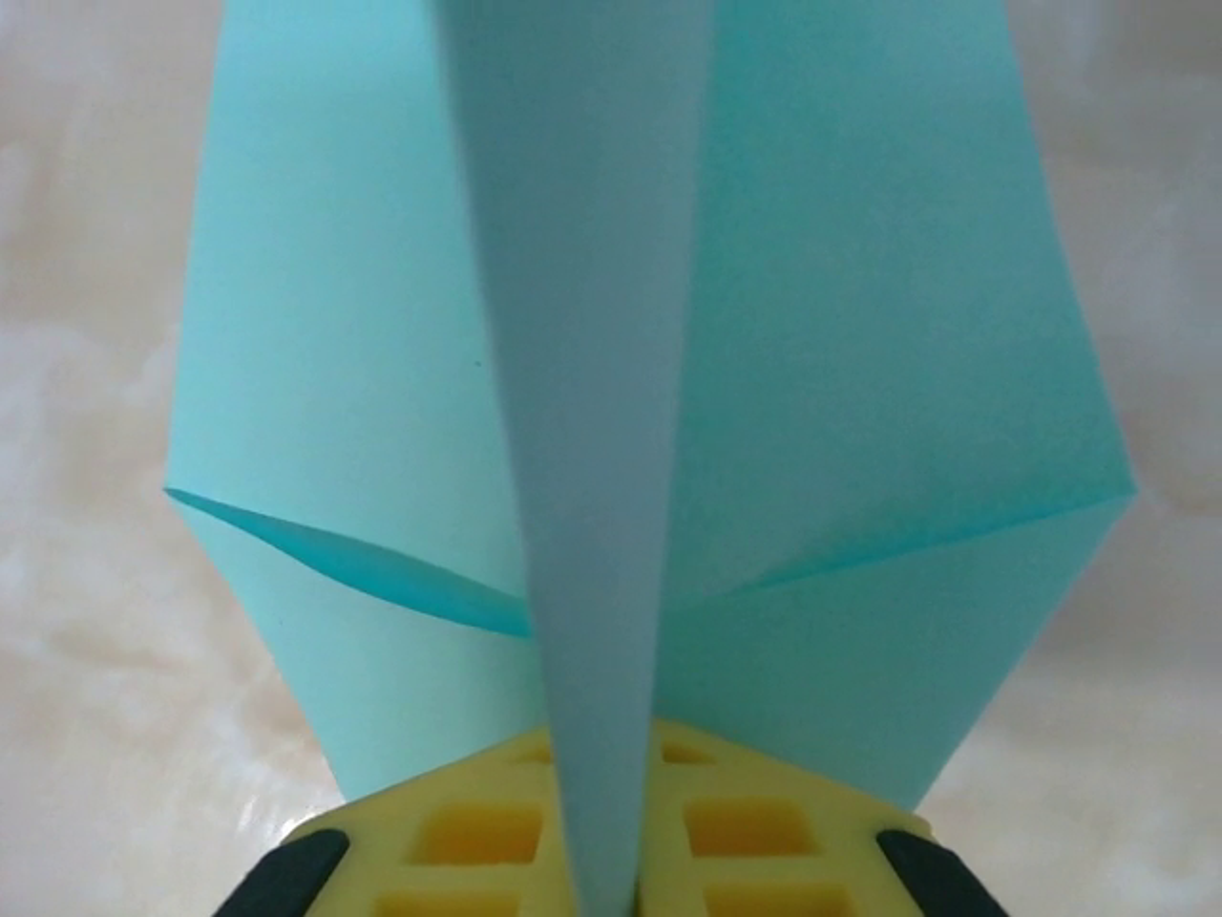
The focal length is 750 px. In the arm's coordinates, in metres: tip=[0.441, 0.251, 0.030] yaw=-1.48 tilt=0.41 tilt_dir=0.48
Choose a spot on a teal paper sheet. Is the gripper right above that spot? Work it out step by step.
Teal paper sheet: at (902, 469)
Where the gripper would land: (635, 695)
Offset right in the picture ≈ 0.037 m
Offset up in the picture ≈ 0.034 m
Picture right, in the arm's axes = (cos(yaw), sin(yaw)) = (cos(-1.48), sin(-1.48)) = (0.091, -0.996)
Picture up, in the arm's axes = (-sin(yaw), cos(yaw)) = (0.996, 0.091)
Move = offset right · picture right + offset up · picture up = 0.037 · (0.091, -0.996) + 0.034 · (0.996, 0.091) = (0.037, -0.034) m
New position = tip + move = (0.441, 0.251) + (0.037, -0.034) = (0.478, 0.217) m
Distance to move = √(0.037² + (-0.034)²) = 0.050 m
Lined up (within 0.02 m)? 0.050 ≥ 0.02, so no
